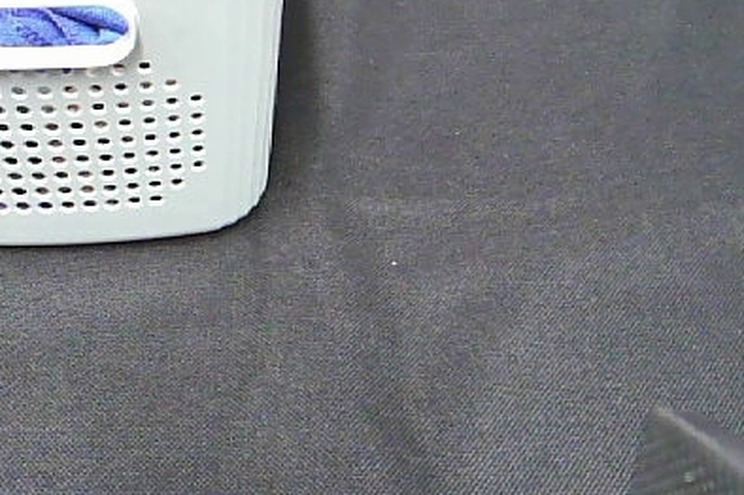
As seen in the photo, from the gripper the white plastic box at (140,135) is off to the left.
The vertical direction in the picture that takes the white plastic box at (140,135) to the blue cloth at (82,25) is up.
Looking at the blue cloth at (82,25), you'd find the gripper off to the right in this shot.
